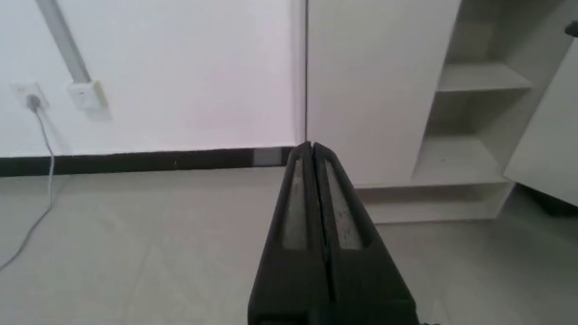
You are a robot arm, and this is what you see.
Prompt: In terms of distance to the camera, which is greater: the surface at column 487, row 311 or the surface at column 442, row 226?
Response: the surface at column 442, row 226

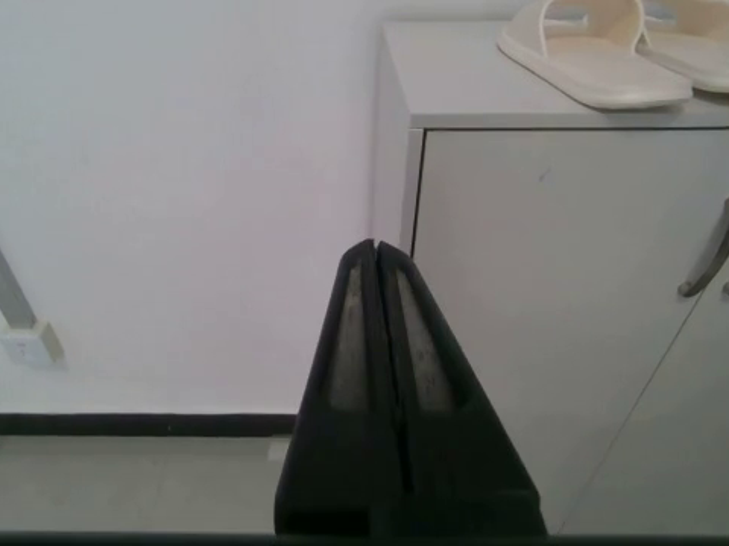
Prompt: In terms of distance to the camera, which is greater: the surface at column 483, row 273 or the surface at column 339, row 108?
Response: the surface at column 339, row 108

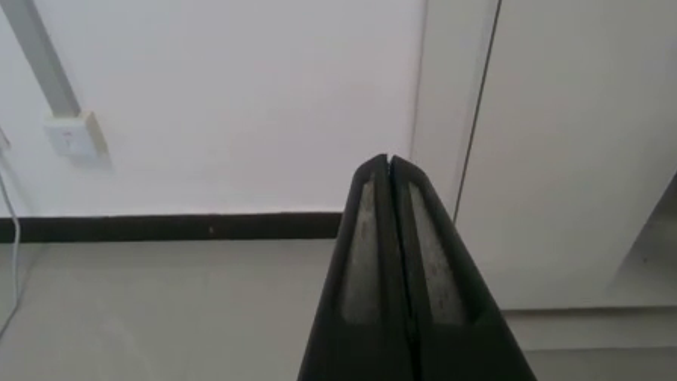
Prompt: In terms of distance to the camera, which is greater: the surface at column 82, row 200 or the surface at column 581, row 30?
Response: the surface at column 82, row 200

